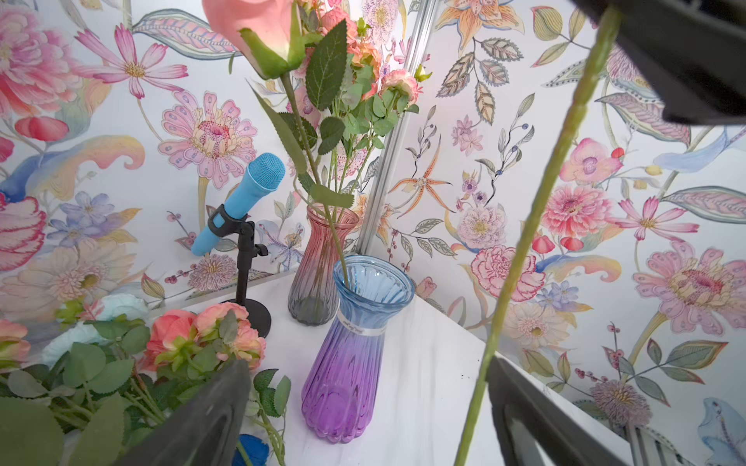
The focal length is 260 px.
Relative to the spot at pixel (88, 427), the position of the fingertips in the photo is higher.
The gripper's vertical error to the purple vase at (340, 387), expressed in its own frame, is 22 cm down.
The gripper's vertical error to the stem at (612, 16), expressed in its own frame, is 11 cm up.
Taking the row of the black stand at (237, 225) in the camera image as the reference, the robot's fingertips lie below it.
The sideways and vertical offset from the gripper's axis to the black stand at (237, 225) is 21 cm left and 9 cm down.
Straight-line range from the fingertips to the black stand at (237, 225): 38 cm.
